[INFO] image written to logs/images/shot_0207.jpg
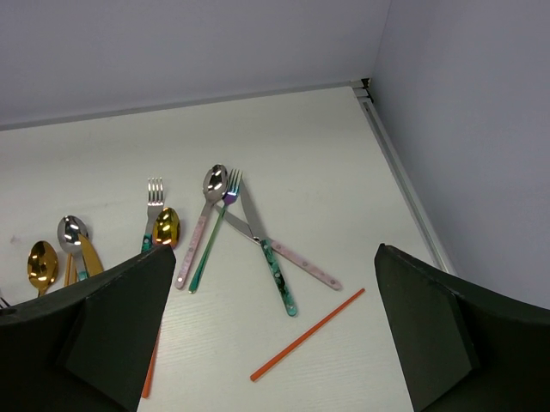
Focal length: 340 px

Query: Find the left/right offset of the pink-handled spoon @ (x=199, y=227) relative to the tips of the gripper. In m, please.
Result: left: 0.111 m
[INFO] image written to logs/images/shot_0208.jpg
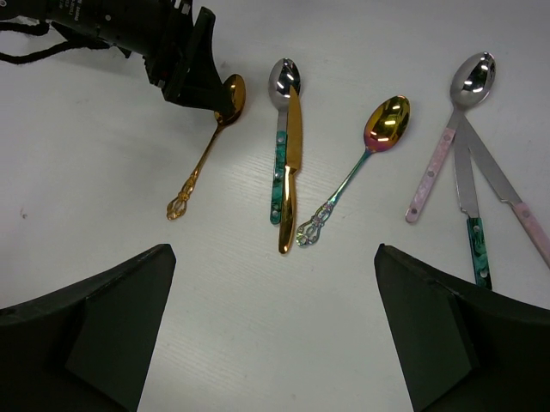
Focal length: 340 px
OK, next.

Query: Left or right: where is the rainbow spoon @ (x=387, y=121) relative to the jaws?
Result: right
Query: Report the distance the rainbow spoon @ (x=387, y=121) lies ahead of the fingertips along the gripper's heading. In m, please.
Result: 0.234 m
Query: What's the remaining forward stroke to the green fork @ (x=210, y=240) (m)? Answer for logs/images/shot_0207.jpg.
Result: 0.208 m
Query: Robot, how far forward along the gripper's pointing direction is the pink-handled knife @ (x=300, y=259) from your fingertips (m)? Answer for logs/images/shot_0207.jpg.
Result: 0.175 m
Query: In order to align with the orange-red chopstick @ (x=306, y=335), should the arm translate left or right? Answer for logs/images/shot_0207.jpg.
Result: right
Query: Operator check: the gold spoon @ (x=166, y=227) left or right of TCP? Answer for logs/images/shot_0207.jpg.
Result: left
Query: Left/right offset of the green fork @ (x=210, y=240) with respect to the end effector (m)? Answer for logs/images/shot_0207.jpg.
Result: left: 0.092 m
